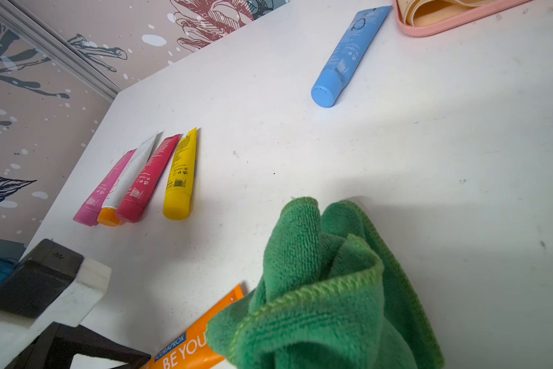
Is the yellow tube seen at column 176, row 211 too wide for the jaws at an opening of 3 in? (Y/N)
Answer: N.
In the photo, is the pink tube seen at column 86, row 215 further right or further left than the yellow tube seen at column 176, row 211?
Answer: Left.
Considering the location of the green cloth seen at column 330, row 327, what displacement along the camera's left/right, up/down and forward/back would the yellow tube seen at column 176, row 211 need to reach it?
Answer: 5.4 in right / 0.6 in down / 7.4 in back.
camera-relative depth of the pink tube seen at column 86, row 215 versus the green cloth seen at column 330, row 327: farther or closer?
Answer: Farther.
